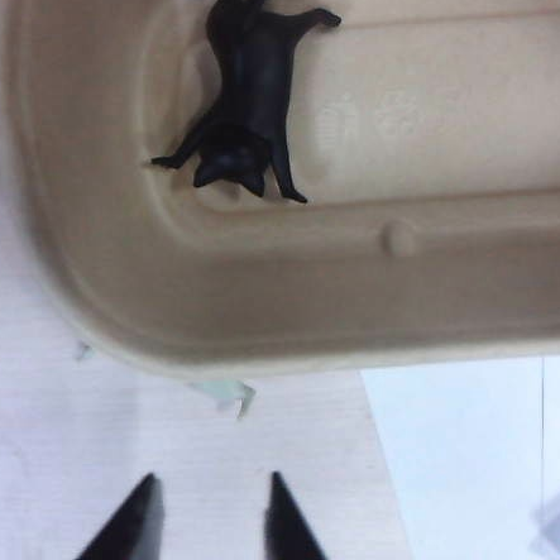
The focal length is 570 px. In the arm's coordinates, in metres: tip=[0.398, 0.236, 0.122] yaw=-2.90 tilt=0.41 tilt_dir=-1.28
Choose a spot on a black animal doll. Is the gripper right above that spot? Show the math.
Black animal doll: at (240, 137)
Going straight down, the gripper lands at: (239, 389)
Gap right in the image ≈ -0.003 m
Gap up in the image ≈ 0.059 m
Image right, in the arm's axes = (cos(yaw), sin(yaw)) = (cos(-2.90), sin(-2.90)) = (-0.971, -0.239)
Image up, in the arm's axes = (-sin(yaw), cos(yaw)) = (0.239, -0.971)
Move = gap right * image right + gap up * image up = -0.003 * (-0.971, -0.239) + 0.059 * (0.239, -0.971) = (0.017, -0.057) m
Target = tip + move = (0.398, 0.236) + (0.017, -0.057) = (0.415, 0.179) m
Length of the move = sqrt(0.017^2 + (-0.057)^2) = 0.059 m
Lined up (within 0.02 m)? 0.059 >= 0.02, so no
